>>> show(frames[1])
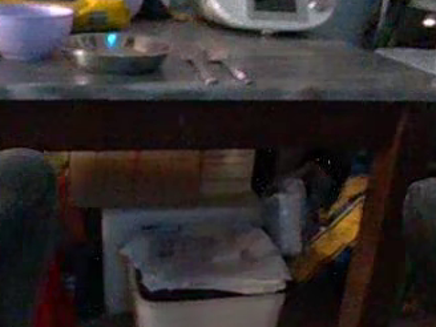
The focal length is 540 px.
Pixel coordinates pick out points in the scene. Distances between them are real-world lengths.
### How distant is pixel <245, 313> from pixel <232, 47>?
Close to 54.5 centimetres.

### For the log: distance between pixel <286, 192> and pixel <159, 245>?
My estimate is 31.0 centimetres.

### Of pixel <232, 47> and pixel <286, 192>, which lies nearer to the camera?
Pixel <232, 47> is the nearer one.

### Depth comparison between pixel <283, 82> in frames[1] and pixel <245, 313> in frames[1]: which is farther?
Pixel <245, 313> in frames[1] lies farther out.

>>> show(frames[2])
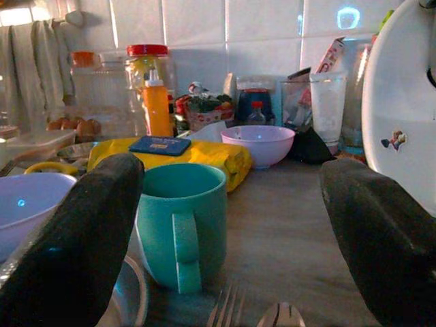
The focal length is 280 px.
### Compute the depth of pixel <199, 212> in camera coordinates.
Roughly 20.9 centimetres from the viewpoint.

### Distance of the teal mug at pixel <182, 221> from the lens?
Roughly 19.7 centimetres.

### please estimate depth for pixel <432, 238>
The camera is 5.7 centimetres from pixel <432, 238>.

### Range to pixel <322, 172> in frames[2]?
The camera is 9.4 centimetres from pixel <322, 172> in frames[2].

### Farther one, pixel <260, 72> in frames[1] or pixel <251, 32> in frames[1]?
Pixel <251, 32> in frames[1] is further.

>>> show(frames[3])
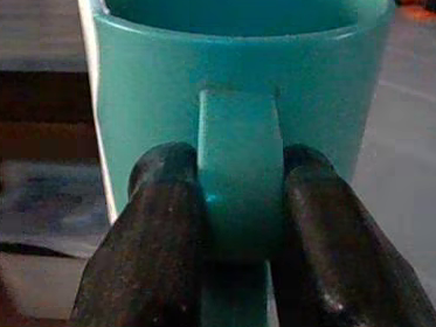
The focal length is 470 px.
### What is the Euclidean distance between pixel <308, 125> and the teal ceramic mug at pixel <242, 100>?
About 2.3 centimetres apart.

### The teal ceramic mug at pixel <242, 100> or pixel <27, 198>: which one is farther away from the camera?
It's pixel <27, 198>.

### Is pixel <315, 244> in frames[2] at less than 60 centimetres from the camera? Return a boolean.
true

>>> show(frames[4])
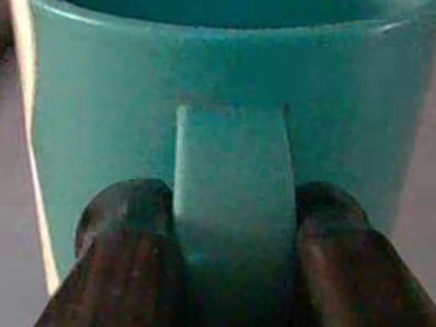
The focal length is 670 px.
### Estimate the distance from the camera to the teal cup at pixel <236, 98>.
Estimated at 9.5 centimetres.

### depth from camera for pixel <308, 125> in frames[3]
It's roughly 10.6 centimetres from the lens.

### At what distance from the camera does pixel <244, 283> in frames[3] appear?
Roughly 8.5 centimetres.

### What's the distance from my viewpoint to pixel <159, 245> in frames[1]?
Pixel <159, 245> in frames[1] sits about 117.9 centimetres away.

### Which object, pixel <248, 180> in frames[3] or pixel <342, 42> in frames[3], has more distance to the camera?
Pixel <342, 42> in frames[3], I'd say.

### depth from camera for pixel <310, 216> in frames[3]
I'd estimate 7.0 centimetres.

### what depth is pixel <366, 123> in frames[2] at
I'd say 35.7 centimetres.

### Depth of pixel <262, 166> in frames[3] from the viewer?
Estimated at 7.9 centimetres.

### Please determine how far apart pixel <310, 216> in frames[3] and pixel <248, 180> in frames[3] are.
Estimated: 1.2 centimetres.

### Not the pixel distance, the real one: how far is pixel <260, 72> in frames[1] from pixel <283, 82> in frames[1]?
About 6.0 centimetres apart.

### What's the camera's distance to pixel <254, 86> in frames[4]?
I'd say 9.5 centimetres.

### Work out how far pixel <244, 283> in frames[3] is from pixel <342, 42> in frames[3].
It's about 5.2 centimetres.

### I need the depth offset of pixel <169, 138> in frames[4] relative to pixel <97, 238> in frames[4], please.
Close to 2.4 centimetres.

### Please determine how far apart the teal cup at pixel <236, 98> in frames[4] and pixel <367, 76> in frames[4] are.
roughly 2.2 centimetres

